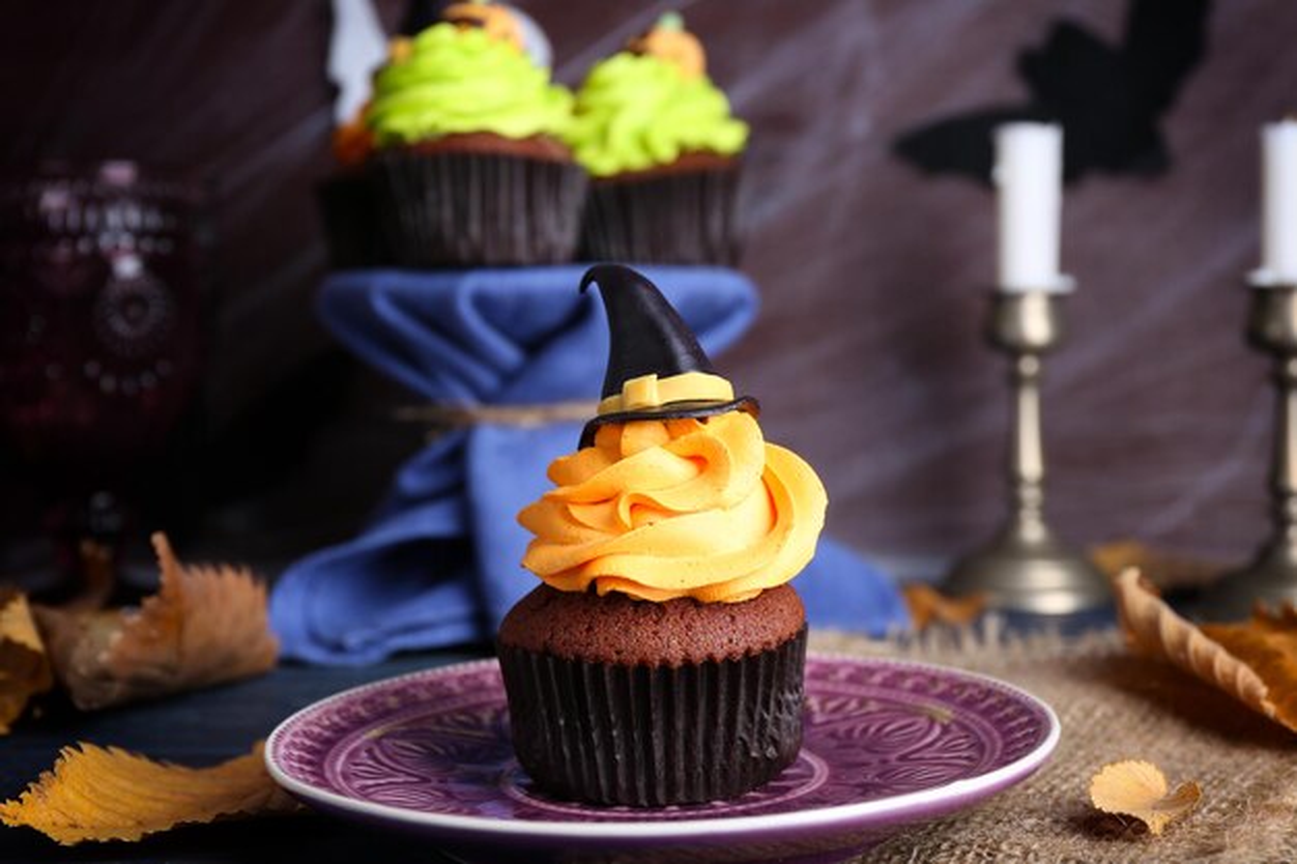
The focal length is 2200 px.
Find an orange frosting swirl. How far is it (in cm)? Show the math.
Pixel: (676, 512)
Edge pixels: (519, 521), (825, 502)
Size in pixels = √((825 − 519)² + (521 − 502)²) = 307 px
Physical size ≈ 6.9 cm
Distance from the camera = focal length × physical size / size in pixels = 2200 × 6.9 / 307 = 49.4 cm
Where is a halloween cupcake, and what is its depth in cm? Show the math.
Pixel: (664, 585)
Edge pixels: (651, 804), (664, 299)
Size in pixels = √((664 − 651)² + (804 − 299)²) = 505 px
Physical size ≈ 11.4 cm
Distance from the camera = focal length × physical size / size in pixels = 2200 × 11.4 / 505 = 49.7 cm
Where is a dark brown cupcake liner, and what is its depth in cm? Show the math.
Pixel: (655, 726)
Edge pixels: (512, 728), (800, 722)
Size in pixels = √((800 − 512)² + (728 − 722)²) = 288 px
Physical size ≈ 6.4 cm
Distance from the camera = focal length × physical size / size in pixels = 2200 × 6.4 / 288 = 48.9 cm
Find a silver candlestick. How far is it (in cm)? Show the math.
Pixel: (1028, 535)
Edge pixels: (1024, 295), (1032, 610)
Size in pixels = √((1032 − 1024)² + (610 − 295)²) = 315 px
Physical size ≈ 10.8 cm
Distance from the camera = focal length × physical size / size in pixels = 2200 × 10.8 / 315 = 75.4 cm
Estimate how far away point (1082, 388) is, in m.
0.820
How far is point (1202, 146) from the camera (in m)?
0.803
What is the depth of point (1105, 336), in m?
0.817
